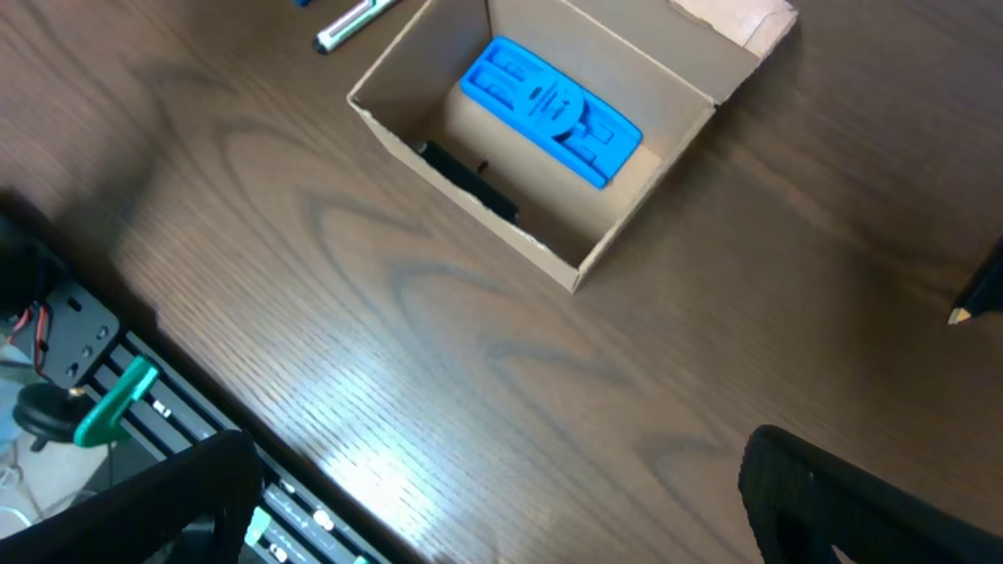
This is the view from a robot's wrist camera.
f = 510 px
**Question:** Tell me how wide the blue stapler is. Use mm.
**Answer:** 54

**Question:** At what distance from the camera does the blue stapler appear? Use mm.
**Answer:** 388

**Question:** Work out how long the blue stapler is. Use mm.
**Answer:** 143

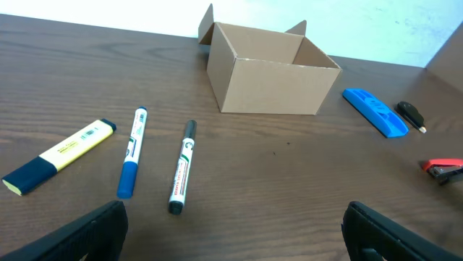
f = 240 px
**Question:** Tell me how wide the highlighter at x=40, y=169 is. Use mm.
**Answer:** 26

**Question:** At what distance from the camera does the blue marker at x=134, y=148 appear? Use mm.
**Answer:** 275

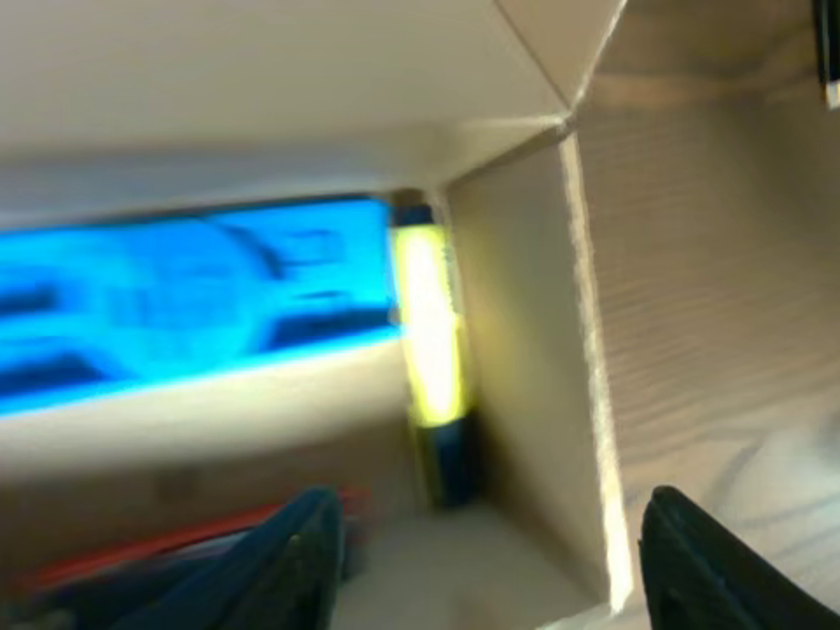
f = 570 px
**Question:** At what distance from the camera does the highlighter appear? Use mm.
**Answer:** 214

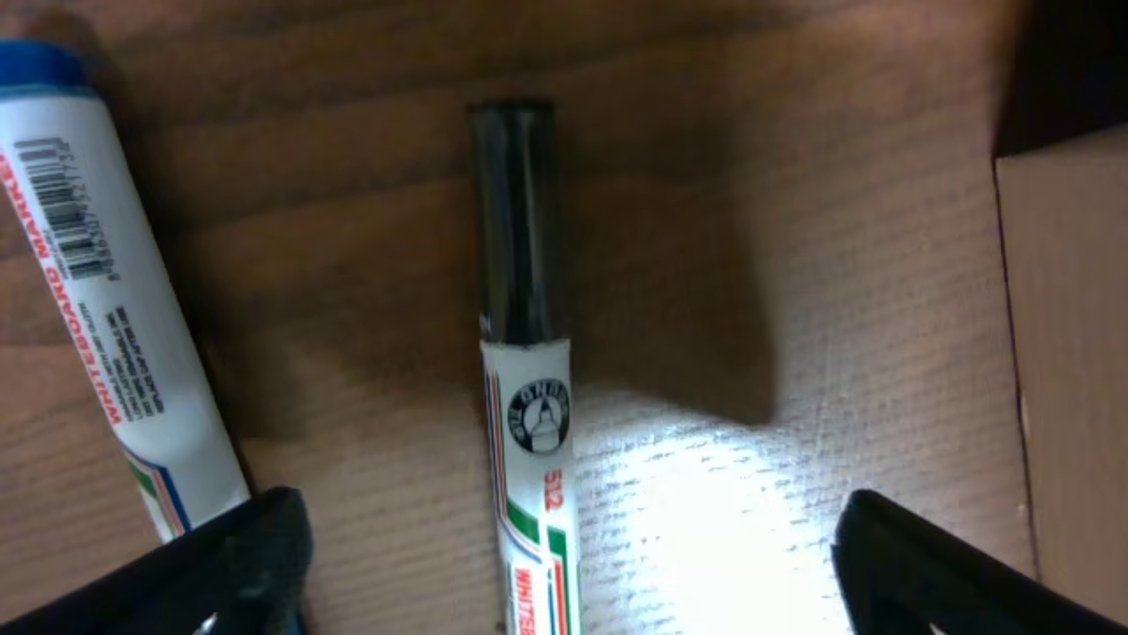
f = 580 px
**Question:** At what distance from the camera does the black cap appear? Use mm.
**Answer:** 87

